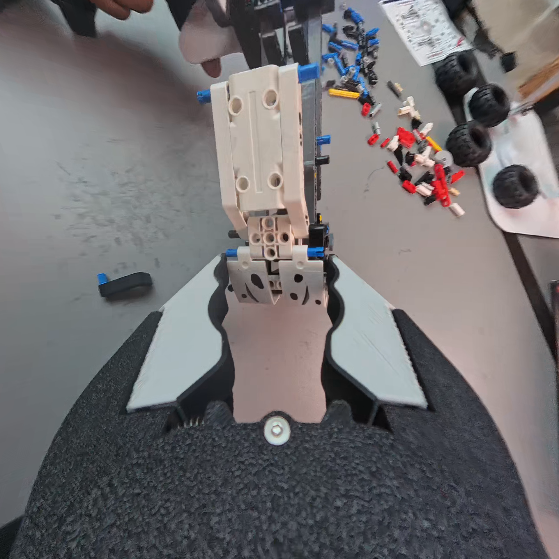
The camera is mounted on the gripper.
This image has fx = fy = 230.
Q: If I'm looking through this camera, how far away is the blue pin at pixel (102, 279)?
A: Approximately 16.2 cm.
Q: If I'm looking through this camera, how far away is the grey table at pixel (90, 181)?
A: Approximately 17.7 cm.
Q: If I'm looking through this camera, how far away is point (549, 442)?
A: Approximately 25.5 cm.
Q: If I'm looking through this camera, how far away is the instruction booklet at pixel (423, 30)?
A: Approximately 34.1 cm.
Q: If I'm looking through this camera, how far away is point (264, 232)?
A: Approximately 12.5 cm.
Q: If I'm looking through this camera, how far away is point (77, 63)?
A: Approximately 19.0 cm.
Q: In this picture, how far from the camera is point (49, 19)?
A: Approximately 19.0 cm.
